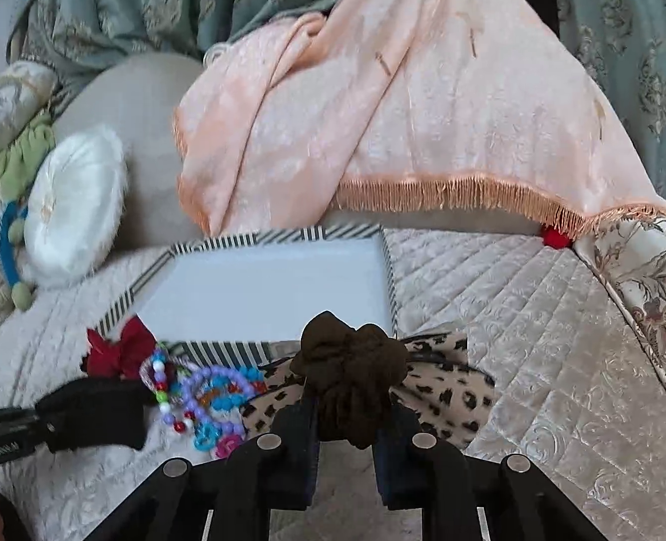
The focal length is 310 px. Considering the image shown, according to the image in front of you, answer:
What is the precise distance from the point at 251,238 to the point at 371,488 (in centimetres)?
36.6

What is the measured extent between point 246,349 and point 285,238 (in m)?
0.224

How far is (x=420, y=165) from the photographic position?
427mm

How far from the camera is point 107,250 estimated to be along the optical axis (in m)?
0.520

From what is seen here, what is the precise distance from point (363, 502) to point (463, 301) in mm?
226

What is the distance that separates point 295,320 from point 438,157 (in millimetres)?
312

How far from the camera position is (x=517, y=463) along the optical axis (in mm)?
56

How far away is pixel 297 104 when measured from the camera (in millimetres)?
460

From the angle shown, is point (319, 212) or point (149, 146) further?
point (149, 146)

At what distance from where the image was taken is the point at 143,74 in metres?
0.507

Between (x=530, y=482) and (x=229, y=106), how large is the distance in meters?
0.583

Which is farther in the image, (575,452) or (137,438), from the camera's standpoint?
(137,438)

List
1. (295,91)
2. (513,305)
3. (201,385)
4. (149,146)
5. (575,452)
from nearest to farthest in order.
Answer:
(575,452) < (201,385) < (513,305) < (295,91) < (149,146)

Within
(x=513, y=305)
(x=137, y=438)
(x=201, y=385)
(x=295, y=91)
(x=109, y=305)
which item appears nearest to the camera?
(x=137, y=438)

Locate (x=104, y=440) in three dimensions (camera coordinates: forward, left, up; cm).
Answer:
(16.6, 18.3, -12.7)

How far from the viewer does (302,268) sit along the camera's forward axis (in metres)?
0.397

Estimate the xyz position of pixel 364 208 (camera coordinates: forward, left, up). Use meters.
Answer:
(0.477, -0.048, 0.098)

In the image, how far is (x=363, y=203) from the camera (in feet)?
1.551

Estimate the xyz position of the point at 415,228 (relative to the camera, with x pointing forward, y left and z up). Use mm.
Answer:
(492, -135, 70)

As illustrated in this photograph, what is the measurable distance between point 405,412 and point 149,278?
1.351 ft

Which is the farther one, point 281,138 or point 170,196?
point 170,196

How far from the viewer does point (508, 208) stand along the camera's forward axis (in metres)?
0.426

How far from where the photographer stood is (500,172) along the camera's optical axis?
1.323 ft
